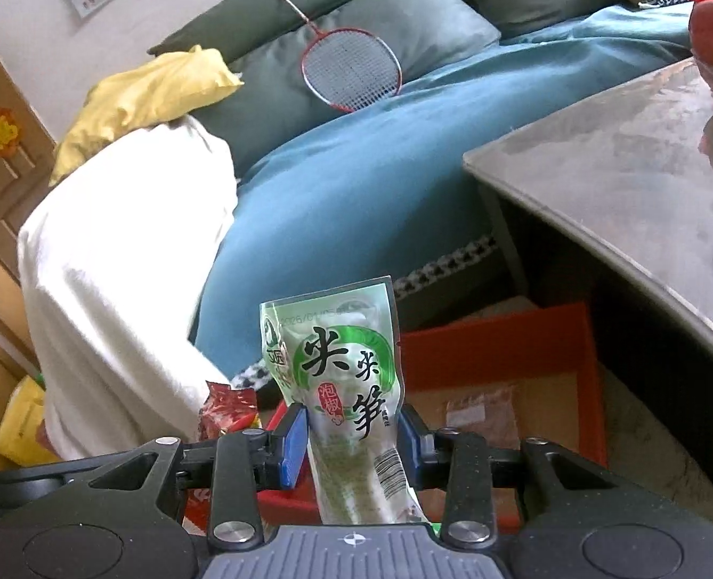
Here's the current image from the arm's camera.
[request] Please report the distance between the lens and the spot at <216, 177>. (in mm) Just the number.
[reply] 661
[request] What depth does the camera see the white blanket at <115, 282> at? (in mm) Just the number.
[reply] 341
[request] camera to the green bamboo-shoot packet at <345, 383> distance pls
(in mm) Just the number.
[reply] 123
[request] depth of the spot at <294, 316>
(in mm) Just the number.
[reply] 128
